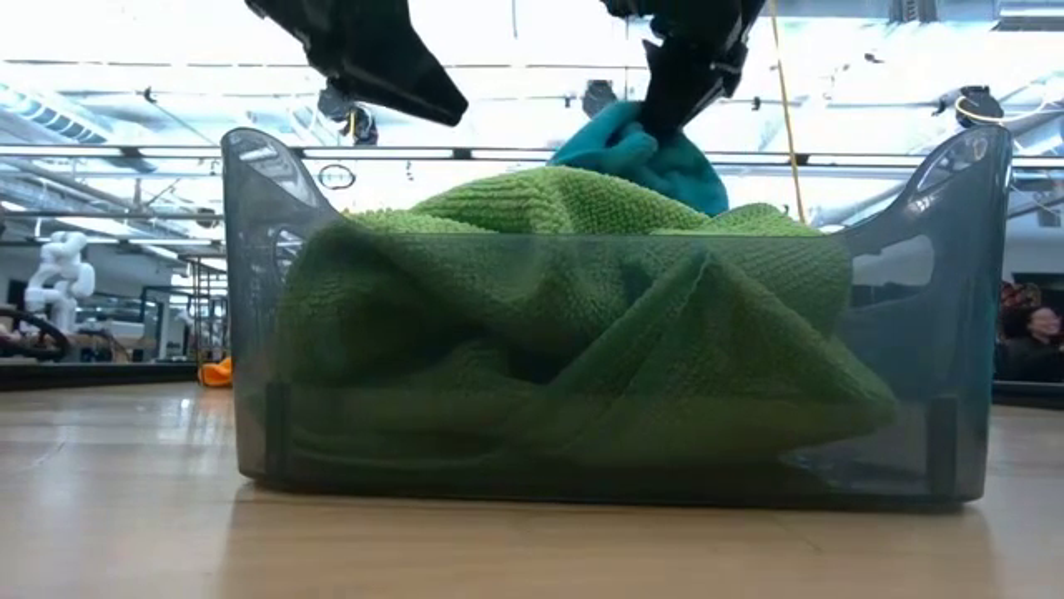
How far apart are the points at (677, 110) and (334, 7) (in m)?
0.228
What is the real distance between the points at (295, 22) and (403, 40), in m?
0.066
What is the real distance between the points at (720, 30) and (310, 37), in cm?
23.7
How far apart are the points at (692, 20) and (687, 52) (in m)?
0.059
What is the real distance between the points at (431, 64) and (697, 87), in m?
0.176
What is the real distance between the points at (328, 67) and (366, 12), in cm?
11.0
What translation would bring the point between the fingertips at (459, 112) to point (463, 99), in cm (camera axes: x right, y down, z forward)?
0.5, -0.2, -2.0
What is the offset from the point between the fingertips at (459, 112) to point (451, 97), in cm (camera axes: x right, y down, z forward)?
-0.2, -0.1, -2.4
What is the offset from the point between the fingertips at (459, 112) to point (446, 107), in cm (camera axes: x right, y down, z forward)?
-0.5, 0.5, -2.3
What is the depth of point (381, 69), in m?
0.325
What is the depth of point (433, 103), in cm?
35.0
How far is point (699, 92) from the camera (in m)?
0.366
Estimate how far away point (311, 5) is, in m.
0.261
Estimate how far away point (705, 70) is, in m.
0.348
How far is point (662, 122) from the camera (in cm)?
38.6
